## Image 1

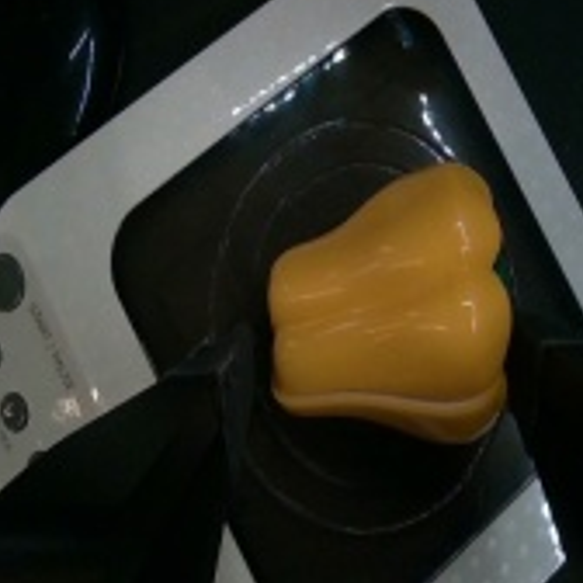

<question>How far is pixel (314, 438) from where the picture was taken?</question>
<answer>Roughly 176 millimetres</answer>
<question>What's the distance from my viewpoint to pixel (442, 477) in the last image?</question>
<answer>Roughly 173 millimetres</answer>
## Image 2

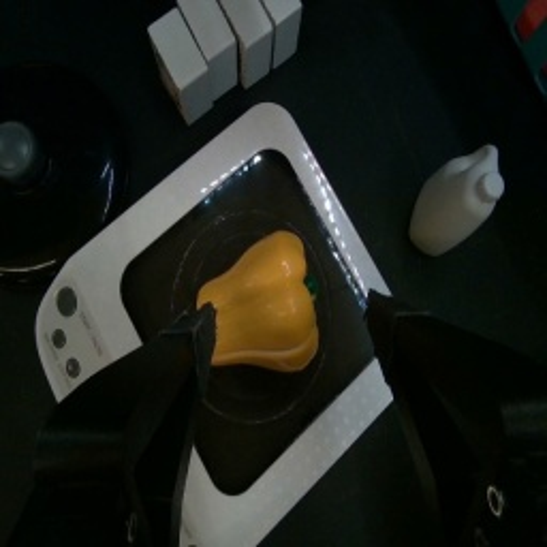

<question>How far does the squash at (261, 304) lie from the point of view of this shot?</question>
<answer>Roughly 182 millimetres</answer>
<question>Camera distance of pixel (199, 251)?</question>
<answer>Roughly 224 millimetres</answer>
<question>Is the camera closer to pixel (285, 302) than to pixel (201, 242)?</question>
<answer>Yes</answer>
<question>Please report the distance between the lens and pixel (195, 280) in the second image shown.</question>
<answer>Roughly 221 millimetres</answer>
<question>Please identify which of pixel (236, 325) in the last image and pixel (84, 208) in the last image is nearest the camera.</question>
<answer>Pixel (236, 325) in the last image</answer>
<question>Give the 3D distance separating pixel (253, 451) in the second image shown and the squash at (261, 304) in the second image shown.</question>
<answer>Roughly 75 millimetres</answer>
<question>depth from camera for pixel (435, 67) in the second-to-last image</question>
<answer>Roughly 184 millimetres</answer>
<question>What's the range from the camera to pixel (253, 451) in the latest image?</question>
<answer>Roughly 208 millimetres</answer>
